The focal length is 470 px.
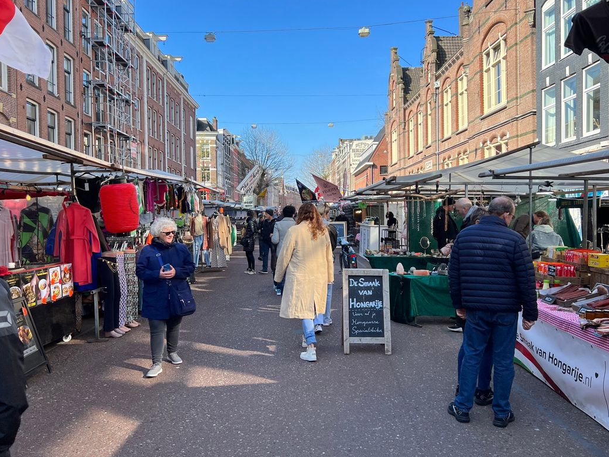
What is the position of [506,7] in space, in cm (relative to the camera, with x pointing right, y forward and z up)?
(890, 2087, 973)

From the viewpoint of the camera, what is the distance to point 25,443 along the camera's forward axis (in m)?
3.68

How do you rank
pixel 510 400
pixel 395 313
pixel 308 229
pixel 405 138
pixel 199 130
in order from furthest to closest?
pixel 199 130
pixel 405 138
pixel 395 313
pixel 308 229
pixel 510 400

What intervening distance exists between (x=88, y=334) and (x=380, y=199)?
44.2 feet

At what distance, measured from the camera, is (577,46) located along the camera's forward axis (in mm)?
4861

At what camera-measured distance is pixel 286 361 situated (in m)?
5.69

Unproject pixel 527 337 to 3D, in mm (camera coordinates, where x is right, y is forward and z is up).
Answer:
(2450, 5215, -1188)

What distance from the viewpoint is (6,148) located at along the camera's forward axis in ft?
17.5

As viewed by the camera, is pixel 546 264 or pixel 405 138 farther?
pixel 405 138

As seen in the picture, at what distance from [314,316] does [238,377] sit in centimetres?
115

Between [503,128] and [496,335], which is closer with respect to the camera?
[496,335]

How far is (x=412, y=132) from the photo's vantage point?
40.2 metres

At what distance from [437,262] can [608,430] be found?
18.0 feet

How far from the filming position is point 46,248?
651 centimetres

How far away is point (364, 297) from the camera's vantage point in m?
6.16

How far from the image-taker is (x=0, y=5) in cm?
383

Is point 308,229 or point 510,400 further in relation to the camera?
point 308,229

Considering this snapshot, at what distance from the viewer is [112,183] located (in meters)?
7.77

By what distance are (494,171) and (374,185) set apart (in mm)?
5569

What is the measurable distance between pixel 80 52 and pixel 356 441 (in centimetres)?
2626

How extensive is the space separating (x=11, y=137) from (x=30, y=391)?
8.25ft

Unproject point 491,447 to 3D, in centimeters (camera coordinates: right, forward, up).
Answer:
(140, 356, -164)

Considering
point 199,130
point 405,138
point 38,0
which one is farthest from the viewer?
point 199,130
